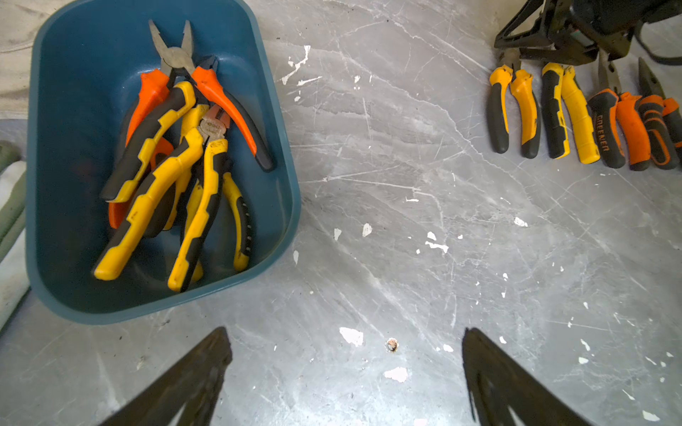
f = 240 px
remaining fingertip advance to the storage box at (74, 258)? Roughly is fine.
~0.07m
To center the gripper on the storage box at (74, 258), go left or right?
left
